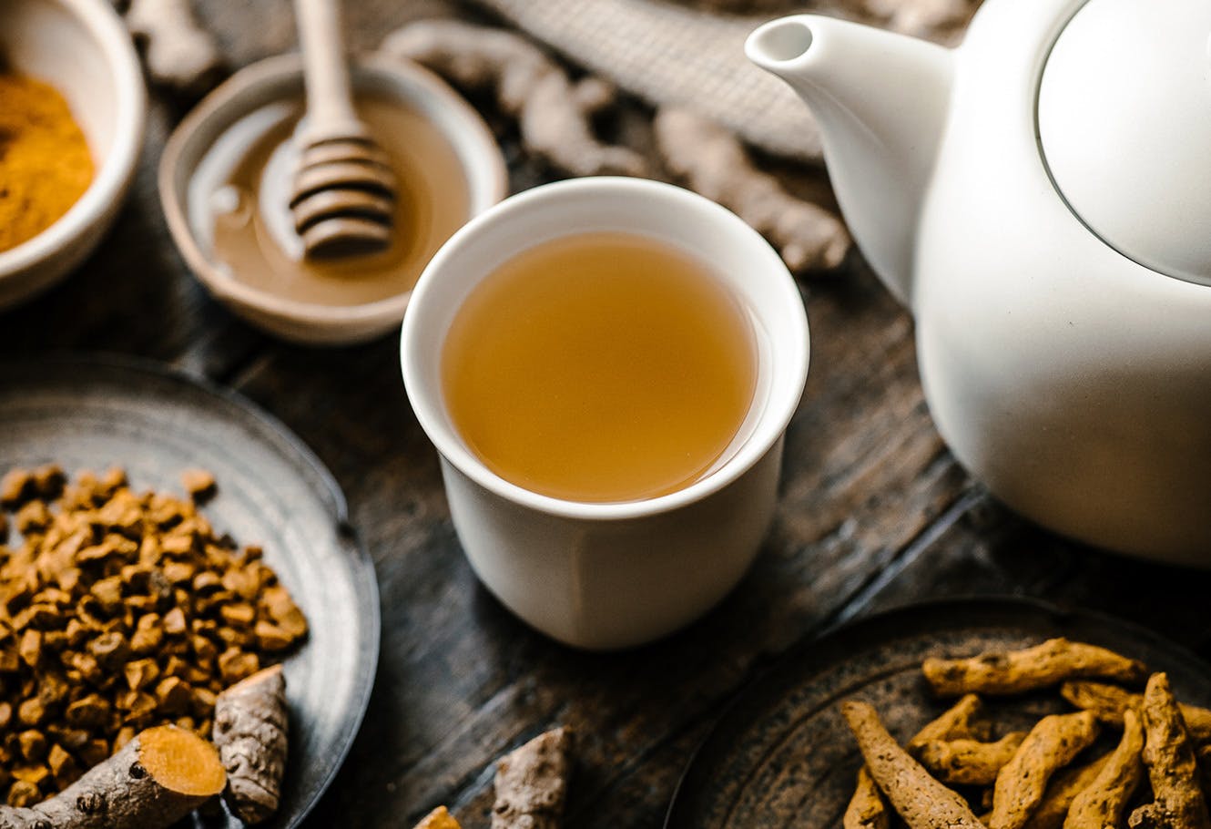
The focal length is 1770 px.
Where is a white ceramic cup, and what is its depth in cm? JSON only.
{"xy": [634, 537], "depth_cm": 34.6}
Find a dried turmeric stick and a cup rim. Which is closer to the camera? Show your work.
Dried turmeric stick: at (1028, 668), depth ≈ 38.5 cm
Cup rim: at (604, 510), depth ≈ 33.6 cm
Comparison: 33.6 < 38.5
Answer: cup rim
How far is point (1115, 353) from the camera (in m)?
0.340
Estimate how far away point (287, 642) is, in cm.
39.6
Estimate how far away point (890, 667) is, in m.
0.392
